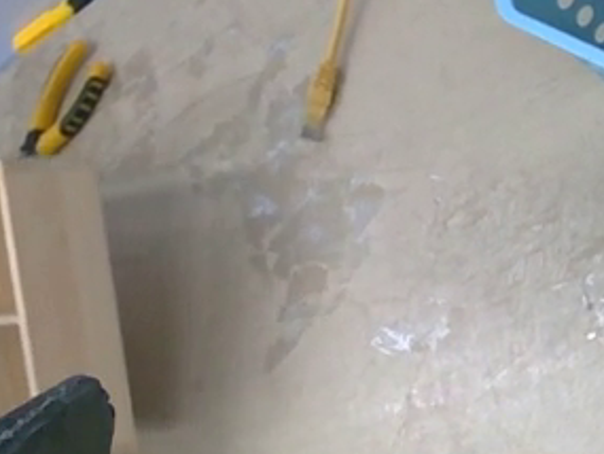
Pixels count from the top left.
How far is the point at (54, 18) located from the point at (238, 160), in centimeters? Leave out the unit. 28.9
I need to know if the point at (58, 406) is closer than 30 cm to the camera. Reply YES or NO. YES
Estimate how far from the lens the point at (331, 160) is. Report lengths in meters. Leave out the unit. 0.511
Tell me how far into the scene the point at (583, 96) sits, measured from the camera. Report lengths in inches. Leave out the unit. 16.3
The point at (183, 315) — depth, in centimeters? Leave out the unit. 55.9
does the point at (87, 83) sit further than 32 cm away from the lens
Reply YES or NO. YES
